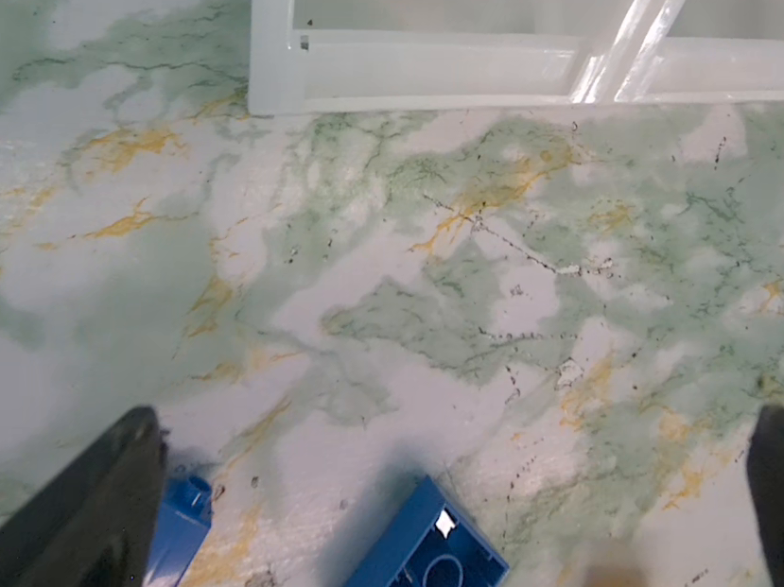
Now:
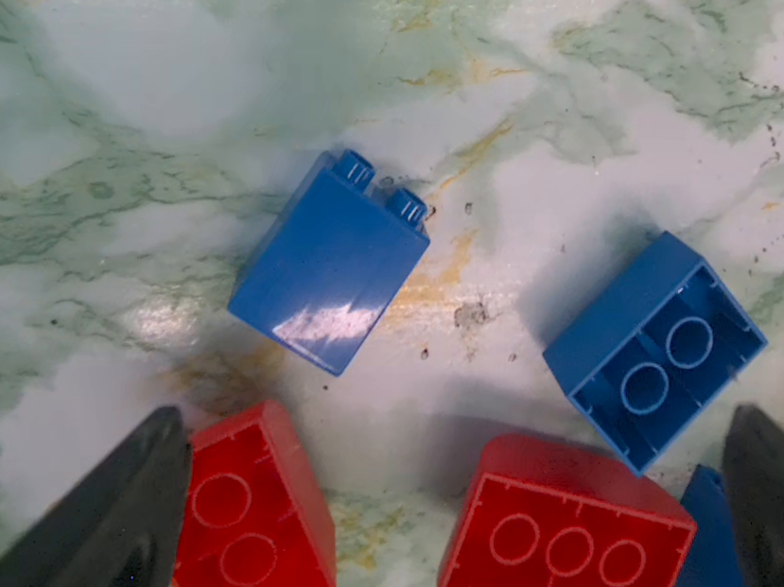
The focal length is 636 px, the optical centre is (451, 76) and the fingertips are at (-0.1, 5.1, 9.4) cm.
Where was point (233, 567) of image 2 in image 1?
out of view
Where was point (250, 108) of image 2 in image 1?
[53, 422]
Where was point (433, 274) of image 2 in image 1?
[222, 551]
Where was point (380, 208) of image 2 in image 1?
[166, 500]
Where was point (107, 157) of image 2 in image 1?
out of view
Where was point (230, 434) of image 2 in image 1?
out of view
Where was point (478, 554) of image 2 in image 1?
out of view
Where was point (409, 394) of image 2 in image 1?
out of view
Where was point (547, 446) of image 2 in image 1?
out of view
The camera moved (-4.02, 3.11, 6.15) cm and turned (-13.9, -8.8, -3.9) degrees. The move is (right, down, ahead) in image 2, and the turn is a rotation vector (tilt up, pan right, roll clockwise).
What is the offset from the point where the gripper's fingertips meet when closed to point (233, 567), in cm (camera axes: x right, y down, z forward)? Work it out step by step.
Same point in image 1: out of view, so can't triangulate
Estimated depth ≈ 14.7 cm
Right of the camera ≈ -5.1 cm
Down from the camera ≈ 10.7 cm
Offset = (right, down, depth) - fingertips = (-5.1, 10.7, 14.7) - (-0.1, 5.1, 9.4) = (-5.0, 5.6, 5.3) cm
Would the fingertips close on that exact spot? no
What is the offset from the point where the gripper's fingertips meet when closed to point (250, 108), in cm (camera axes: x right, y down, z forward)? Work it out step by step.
Same point in image 1: (53, 422)
Lens distortion: small, but non-square pixels can throw off triangulation
Estimated depth ≈ 15.7 cm
Right of the camera = (x - centre x) * depth / focal length = (250 - 451) * 15.7 / 636 = -5.0 cm
Down from the camera = (y - centre y) * depth / focal length = (108 - 76) * 15.7 / 636 = 0.8 cm
Offset = (right, down, depth) - fingertips = (-5.0, 0.8, 15.7) - (-0.1, 5.1, 9.4) = (-4.9, -4.3, 6.3) cm
Would the fingertips close on that exact spot? no
